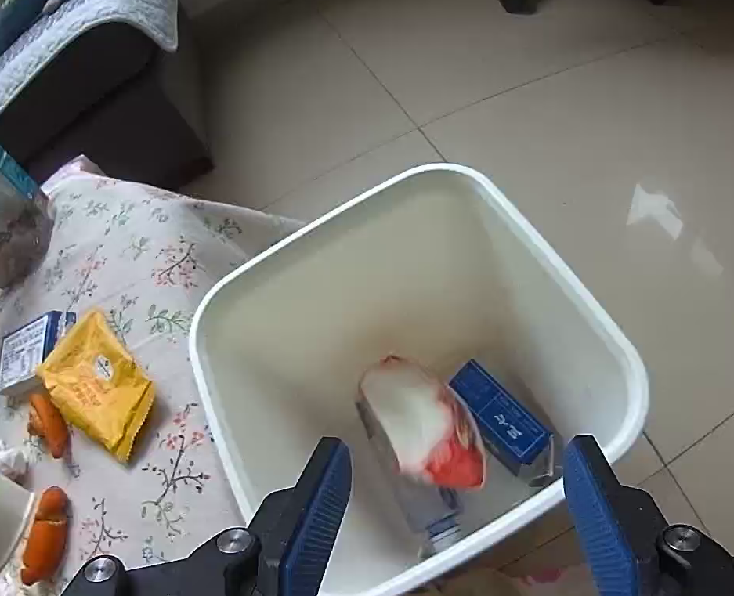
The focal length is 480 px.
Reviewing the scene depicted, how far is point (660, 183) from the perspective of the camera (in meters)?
0.562

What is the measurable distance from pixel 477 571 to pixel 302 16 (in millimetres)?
1210

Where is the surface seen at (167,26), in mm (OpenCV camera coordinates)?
(-336, -425, 633)

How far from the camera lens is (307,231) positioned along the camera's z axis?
31.9cm

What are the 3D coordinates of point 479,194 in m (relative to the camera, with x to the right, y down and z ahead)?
(0.072, -0.068, 0.304)

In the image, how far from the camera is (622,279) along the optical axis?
0.514 m

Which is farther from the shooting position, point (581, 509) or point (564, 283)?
point (564, 283)

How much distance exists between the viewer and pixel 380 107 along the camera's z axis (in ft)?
2.574

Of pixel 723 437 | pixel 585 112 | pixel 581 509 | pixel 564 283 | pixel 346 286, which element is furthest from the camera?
pixel 585 112

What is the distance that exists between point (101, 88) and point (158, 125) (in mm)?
124

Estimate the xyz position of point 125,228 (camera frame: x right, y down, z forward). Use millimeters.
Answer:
(-223, -64, 400)

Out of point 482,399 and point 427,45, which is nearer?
point 482,399

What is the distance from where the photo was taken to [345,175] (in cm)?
72.3

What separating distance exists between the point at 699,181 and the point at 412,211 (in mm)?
489

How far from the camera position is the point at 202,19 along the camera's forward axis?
111.2cm

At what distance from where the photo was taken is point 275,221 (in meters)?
0.492

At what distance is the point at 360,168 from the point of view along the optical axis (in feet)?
2.363

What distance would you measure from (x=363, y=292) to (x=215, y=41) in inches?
44.27

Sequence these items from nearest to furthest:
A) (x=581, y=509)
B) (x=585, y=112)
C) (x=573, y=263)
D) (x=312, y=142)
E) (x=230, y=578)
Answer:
(x=230, y=578), (x=581, y=509), (x=573, y=263), (x=585, y=112), (x=312, y=142)

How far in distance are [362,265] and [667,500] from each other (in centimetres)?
37.6

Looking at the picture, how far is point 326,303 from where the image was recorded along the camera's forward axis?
0.364m

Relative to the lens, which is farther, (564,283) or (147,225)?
(147,225)

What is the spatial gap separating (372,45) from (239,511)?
36.13 inches
